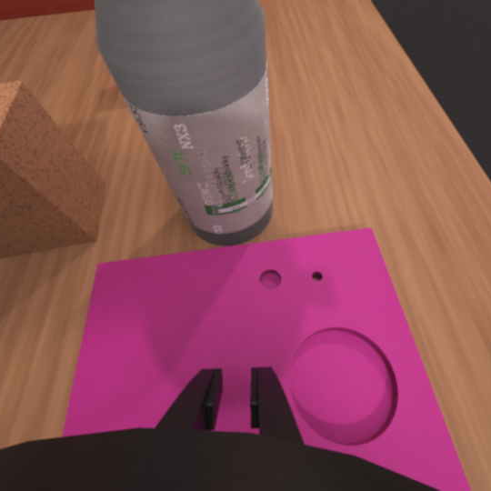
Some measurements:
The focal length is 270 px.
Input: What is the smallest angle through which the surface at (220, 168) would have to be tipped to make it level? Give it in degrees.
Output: 90
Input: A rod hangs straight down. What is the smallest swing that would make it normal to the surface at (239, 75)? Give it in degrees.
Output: 90
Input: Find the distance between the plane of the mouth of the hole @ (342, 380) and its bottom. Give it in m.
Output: 0.007
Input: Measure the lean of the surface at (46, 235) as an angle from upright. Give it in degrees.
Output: 0
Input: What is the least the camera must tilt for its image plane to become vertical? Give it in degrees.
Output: 60
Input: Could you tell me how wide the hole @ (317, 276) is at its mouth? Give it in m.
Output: 0.006
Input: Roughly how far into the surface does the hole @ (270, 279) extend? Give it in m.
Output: 0.005
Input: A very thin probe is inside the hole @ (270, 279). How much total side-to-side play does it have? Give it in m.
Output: 0.012
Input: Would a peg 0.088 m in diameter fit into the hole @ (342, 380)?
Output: no
